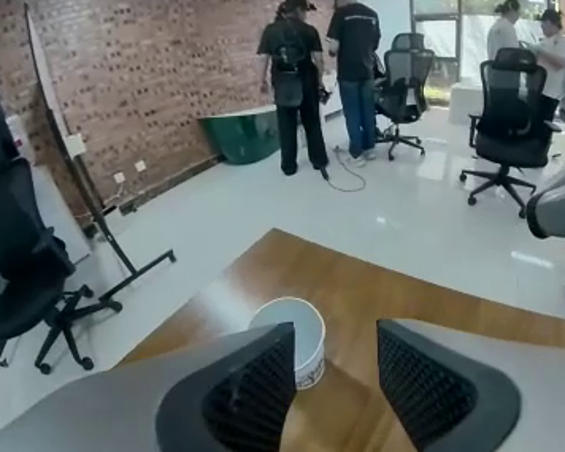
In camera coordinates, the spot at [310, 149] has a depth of 2.27 m.
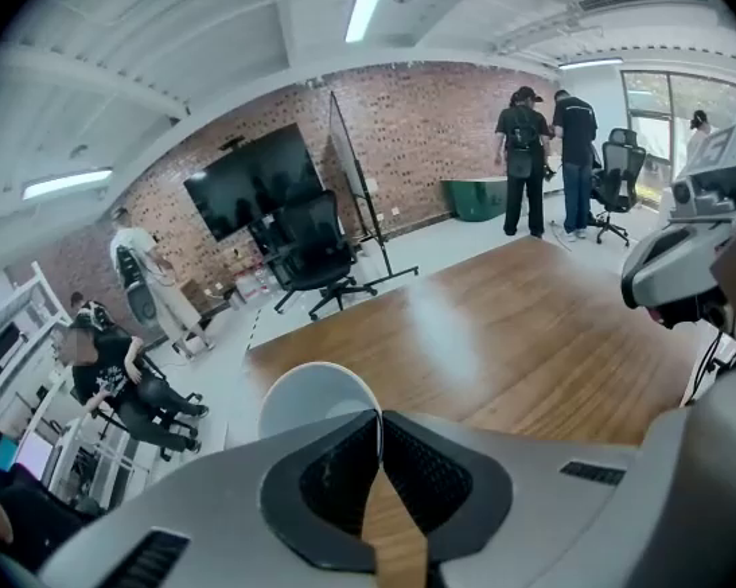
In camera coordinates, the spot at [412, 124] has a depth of 2.36 m.
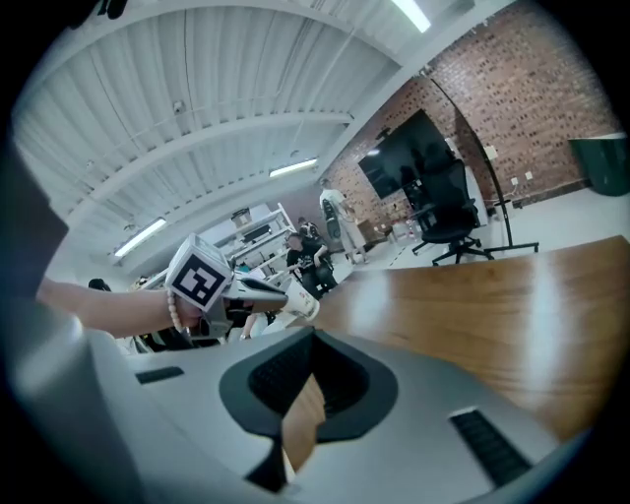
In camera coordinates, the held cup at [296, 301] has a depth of 0.29 m.
